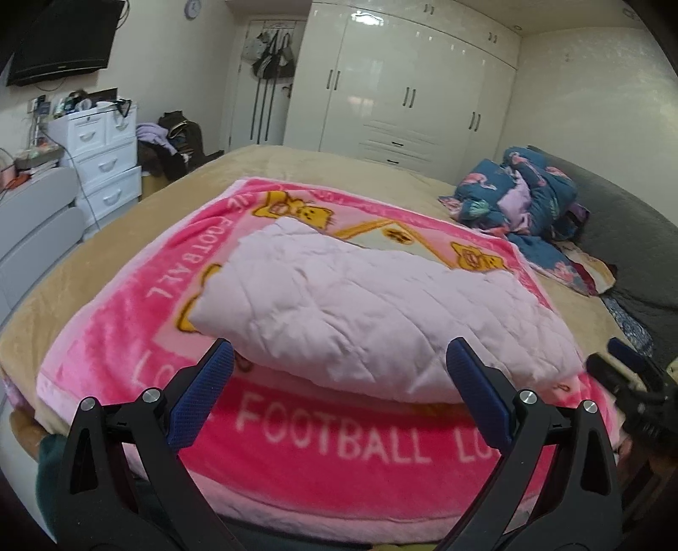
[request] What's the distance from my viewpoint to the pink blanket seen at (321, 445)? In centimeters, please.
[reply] The depth is 23.3 cm.
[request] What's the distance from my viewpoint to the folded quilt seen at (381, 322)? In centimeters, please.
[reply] The depth is 26.6 cm.
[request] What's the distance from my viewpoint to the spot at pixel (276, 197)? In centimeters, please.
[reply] The depth is 72.3 cm.
